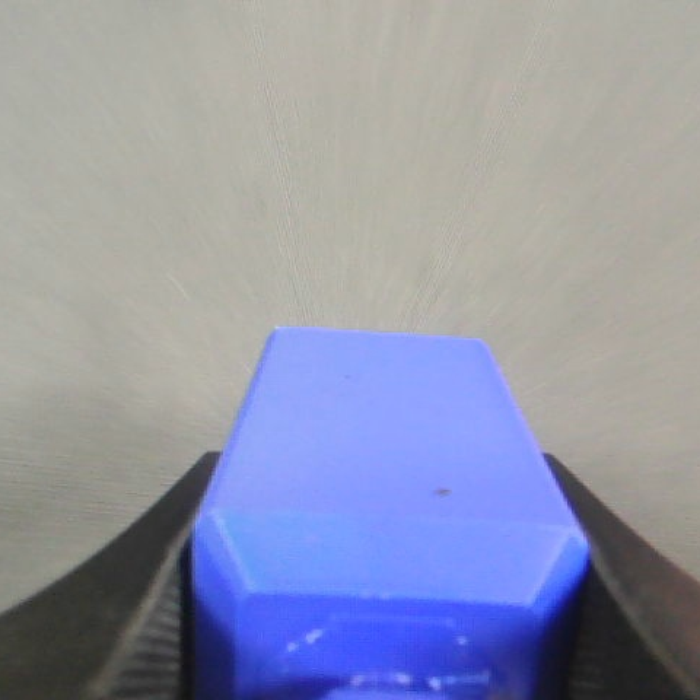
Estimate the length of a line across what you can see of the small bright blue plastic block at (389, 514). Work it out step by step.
True size ≈ 4.5 cm
Edge pixels: (199, 514), (570, 514)
Size in pixels = 570 − 199 = 371 px
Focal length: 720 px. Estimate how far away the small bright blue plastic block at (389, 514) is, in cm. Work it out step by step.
Depth = focal length × true size / size in pixels = 720 × 4.5 / 371 = 8.7 cm
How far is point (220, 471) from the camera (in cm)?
9.4
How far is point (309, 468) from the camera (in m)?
0.095
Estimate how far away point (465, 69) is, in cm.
35.1
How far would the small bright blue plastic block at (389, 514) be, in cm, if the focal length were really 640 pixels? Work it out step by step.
Depth = focal length × true size / size in pixels = 640 × 4.5 / 371 = 7.8 cm
